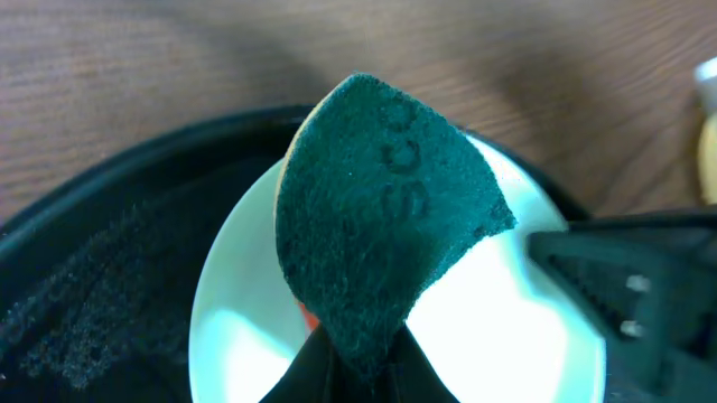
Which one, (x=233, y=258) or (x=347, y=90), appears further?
(x=233, y=258)

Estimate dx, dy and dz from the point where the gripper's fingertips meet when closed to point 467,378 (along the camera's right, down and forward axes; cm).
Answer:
(5.2, 5.2, 8.0)

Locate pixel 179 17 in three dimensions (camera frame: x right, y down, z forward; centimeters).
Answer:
(-9.6, -9.7, 19.0)

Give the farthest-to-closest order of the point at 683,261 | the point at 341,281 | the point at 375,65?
the point at 375,65 > the point at 683,261 > the point at 341,281

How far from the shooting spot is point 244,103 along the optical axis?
187mm

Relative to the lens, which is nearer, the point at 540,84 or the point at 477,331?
the point at 477,331

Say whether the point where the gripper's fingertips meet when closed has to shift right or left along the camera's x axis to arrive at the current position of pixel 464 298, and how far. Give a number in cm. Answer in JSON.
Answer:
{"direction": "right", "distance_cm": 5.3}

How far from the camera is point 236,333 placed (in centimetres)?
14.8

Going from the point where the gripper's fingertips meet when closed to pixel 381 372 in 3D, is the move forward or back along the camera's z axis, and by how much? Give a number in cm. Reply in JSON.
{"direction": "back", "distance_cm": 2.5}

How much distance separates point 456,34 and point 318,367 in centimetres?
23.1

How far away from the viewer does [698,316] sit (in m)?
0.117

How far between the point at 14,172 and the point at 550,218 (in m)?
0.250

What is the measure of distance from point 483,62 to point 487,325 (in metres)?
0.162

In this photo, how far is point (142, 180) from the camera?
15.3 centimetres

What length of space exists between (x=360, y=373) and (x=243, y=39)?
0.186 m

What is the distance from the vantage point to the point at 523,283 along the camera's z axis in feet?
0.645

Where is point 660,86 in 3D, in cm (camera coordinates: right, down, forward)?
(22.8, -8.8, 27.5)

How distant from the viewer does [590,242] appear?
153mm

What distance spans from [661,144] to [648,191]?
1.70 inches

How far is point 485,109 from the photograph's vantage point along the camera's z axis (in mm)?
225

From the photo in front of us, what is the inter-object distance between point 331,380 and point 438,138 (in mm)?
53

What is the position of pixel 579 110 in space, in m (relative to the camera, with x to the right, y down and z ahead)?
(0.148, -0.063, 0.246)

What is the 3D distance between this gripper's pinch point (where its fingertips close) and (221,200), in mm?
102

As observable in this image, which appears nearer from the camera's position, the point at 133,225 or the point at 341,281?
the point at 341,281

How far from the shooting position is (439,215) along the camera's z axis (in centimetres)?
7.7

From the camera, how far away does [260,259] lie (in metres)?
0.156

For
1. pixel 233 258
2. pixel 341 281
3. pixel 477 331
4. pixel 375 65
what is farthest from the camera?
pixel 375 65
